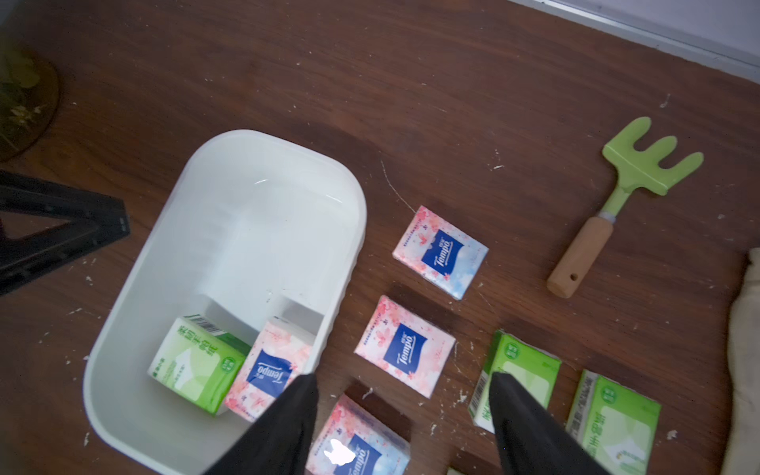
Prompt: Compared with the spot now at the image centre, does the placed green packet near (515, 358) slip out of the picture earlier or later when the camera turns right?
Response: later

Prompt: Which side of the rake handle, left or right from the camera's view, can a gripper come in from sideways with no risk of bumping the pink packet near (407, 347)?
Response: right

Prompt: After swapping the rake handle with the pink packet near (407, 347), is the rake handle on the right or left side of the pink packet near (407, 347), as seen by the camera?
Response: left

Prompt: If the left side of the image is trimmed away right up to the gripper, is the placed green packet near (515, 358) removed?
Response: no

